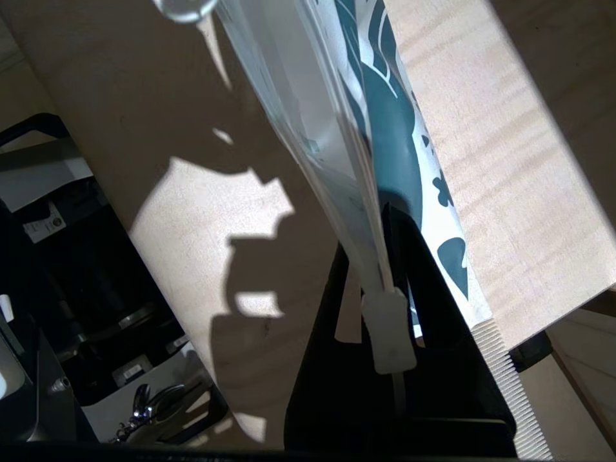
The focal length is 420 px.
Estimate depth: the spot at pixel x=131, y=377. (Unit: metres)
roughly 0.755m
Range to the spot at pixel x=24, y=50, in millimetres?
roughly 205mm
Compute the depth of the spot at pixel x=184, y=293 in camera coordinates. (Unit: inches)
roughly 7.7in
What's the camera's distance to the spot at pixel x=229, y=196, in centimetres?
roughly 19.1cm
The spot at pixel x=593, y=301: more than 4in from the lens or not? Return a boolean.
true
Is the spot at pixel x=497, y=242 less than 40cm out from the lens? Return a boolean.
true
